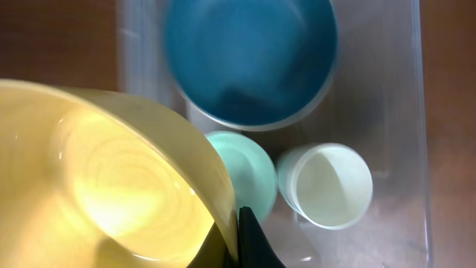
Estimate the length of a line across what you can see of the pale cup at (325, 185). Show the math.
True span ≈ 8.2 cm
Edges: (325, 143), (325, 228)
Span in pixels = 228 − 143 = 85 px
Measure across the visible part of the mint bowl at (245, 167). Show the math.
True span ≈ 11.7 cm
Edges: (231, 132), (267, 214)
Span in pixels = √((267 − 231)² + (214 − 132)²) = 90 px
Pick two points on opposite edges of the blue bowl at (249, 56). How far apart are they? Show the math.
True span ≈ 19.6 cm
Edges: (169, 65), (334, 65)
Span in pixels = 334 − 169 = 165 px
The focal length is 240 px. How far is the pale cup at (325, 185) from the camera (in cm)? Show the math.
Distance from the camera = focal length × true span ÷ span in pixels = 240 × 8.2 ÷ 85 = 23.2 cm
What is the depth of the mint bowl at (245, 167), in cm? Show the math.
Distance from the camera = focal length × true span ÷ span in pixels = 240 × 11.7 ÷ 90 = 31.2 cm
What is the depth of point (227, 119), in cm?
29.3
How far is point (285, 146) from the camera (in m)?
0.36
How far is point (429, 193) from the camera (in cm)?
38.4
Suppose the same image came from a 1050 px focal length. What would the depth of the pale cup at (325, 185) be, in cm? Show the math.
Distance from the camera = focal length × true span ÷ span in pixels = 1050 × 8.2 ÷ 85 = 101.3 cm
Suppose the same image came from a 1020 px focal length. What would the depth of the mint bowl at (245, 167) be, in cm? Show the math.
Distance from the camera = focal length × true span ÷ span in pixels = 1020 × 11.7 ÷ 90 = 132.6 cm
